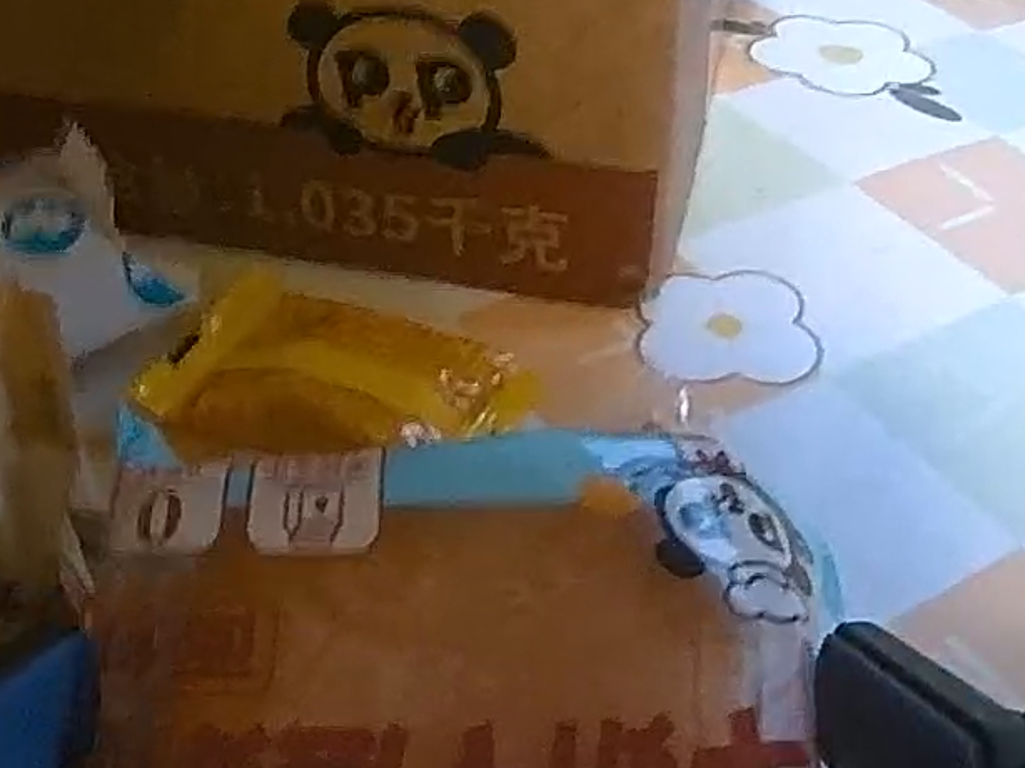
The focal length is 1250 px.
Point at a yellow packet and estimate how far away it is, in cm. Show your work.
Pixel: (277, 371)
Edges: (147, 368), (492, 349)
Span in the image = √((492 − 147)² + (368 − 349)²) = 346 px
Physical span ≈ 6.9 cm
Depth = focal length × physical span / span in the image = 1250 × 6.9 / 346 = 24.9 cm
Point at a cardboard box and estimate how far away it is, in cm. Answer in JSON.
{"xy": [426, 69], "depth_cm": 23.8}
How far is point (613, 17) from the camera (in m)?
0.220
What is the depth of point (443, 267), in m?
0.267
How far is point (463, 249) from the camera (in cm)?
26.2
